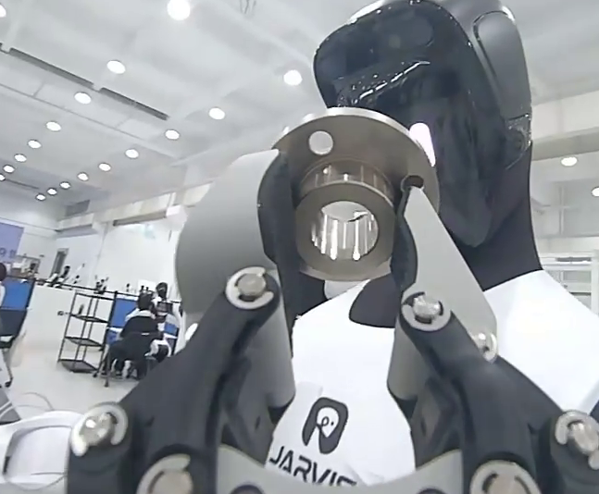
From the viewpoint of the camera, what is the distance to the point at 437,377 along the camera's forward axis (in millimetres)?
83

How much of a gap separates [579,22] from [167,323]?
6304mm

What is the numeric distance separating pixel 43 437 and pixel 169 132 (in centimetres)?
754.7

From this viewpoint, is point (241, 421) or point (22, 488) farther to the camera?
point (22, 488)

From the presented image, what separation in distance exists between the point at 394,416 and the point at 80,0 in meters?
6.540

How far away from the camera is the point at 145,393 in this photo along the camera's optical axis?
8.4 centimetres

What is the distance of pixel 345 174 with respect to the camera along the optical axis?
125 mm

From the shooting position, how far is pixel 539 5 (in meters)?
4.428

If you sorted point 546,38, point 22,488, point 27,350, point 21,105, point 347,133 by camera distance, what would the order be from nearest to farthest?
point 347,133 < point 22,488 < point 546,38 < point 27,350 < point 21,105

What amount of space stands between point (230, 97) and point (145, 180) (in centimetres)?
226.5

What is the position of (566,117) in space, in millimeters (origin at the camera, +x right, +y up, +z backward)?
(3725, 1786, -5706)

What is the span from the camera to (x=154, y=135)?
24.848 feet

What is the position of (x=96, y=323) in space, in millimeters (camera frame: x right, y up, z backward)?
(-2613, -976, -6005)

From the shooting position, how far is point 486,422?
0.070m

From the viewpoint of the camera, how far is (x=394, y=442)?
0.252 m

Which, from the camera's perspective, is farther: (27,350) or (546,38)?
(27,350)

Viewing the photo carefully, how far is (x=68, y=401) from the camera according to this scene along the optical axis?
436.0 cm

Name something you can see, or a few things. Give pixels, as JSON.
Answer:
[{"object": "flanged metal hub", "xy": [343, 206]}]
